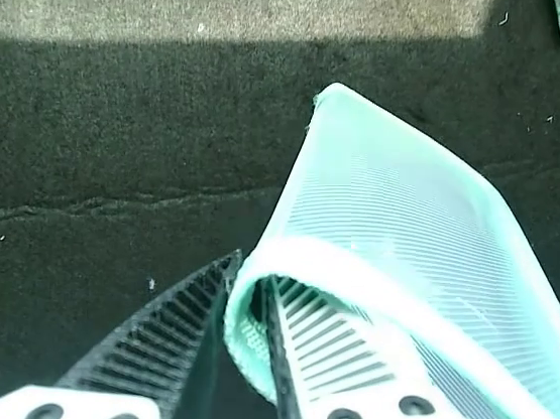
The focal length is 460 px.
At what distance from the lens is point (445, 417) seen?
7.0 cm

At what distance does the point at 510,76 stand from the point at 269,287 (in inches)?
9.60

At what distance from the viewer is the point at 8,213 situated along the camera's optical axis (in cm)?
27.2

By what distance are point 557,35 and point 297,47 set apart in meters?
0.160

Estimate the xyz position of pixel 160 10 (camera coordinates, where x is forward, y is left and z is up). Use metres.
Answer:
(0.264, 0.069, 0.116)

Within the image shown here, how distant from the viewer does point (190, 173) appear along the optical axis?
0.903ft

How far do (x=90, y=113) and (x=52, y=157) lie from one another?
1.34 inches

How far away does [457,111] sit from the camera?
0.920 ft

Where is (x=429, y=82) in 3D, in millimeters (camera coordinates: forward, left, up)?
(277, -91, 78)

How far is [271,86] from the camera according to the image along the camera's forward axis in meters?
0.272

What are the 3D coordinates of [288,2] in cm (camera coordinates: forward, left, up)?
(26.8, -0.5, 12.3)

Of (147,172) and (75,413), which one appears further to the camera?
(147,172)

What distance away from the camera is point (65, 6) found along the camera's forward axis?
26.1 cm

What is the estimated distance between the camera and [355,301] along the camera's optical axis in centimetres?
9.8

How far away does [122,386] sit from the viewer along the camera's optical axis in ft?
0.266

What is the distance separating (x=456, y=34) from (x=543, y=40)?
54mm

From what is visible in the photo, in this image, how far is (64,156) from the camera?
0.270m

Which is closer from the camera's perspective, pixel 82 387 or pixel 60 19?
pixel 82 387

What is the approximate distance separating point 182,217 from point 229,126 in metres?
0.062

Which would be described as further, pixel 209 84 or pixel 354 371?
pixel 209 84

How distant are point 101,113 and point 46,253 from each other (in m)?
0.090
